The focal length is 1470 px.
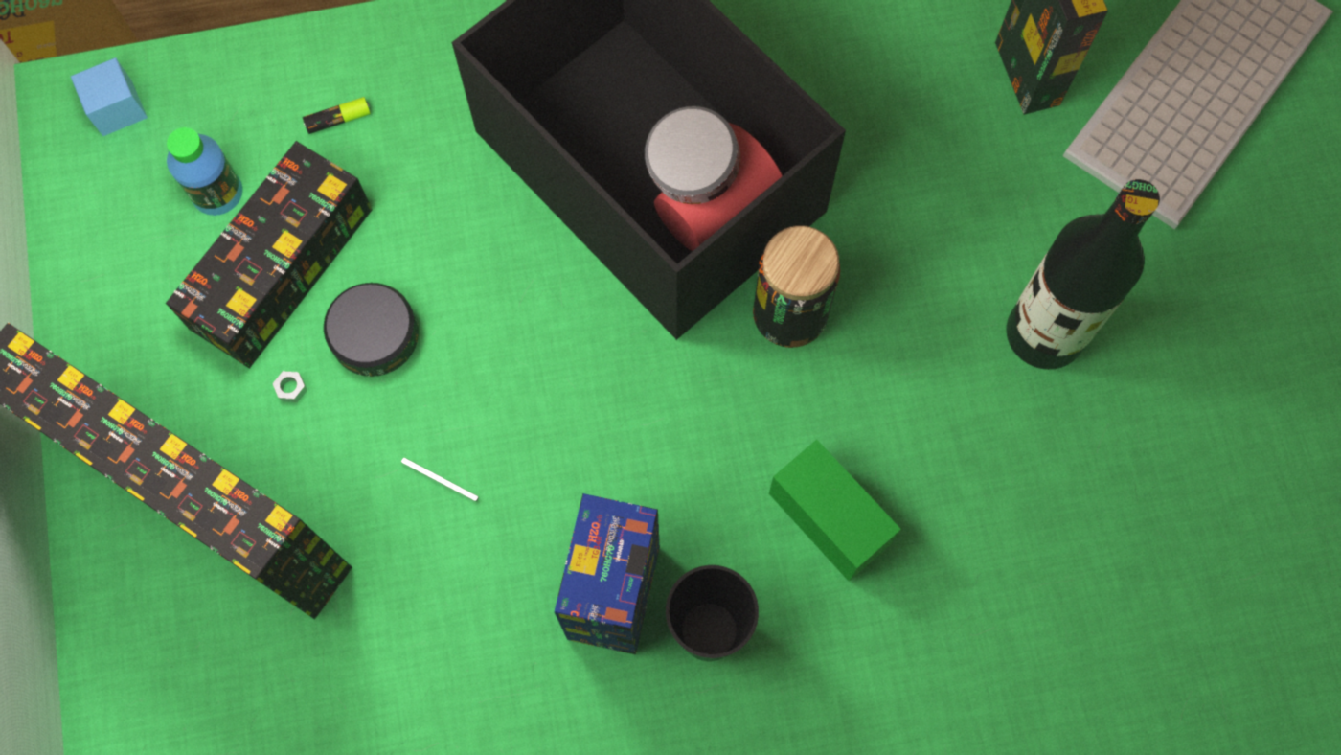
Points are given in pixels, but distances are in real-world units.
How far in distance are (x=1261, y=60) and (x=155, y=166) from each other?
1113 mm

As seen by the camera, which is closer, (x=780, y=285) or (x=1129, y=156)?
(x=780, y=285)

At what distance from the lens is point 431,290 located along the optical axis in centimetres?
142.7

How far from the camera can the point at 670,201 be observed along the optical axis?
1369 millimetres

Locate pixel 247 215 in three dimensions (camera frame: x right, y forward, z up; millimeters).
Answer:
(-394, 1373, 151)

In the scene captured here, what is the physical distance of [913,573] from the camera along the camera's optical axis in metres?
1.339

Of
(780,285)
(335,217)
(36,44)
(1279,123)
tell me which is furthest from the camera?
(36,44)

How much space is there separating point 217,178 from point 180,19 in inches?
31.24

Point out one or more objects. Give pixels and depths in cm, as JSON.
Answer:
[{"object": "battery", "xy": [336, 115], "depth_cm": 146.7}, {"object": "bottle", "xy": [203, 171], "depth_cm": 137.9}]

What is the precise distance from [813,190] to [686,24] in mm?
203

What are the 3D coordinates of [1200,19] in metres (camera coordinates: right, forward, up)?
(0.540, 1.503, 0.365)

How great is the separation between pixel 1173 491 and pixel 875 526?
29.7 centimetres

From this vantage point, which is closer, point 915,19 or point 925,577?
point 925,577

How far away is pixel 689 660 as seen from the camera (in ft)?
4.315

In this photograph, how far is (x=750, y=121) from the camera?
4.703 ft

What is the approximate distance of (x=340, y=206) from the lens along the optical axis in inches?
54.53

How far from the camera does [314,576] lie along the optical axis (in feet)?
4.132

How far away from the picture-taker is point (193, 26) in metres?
2.097
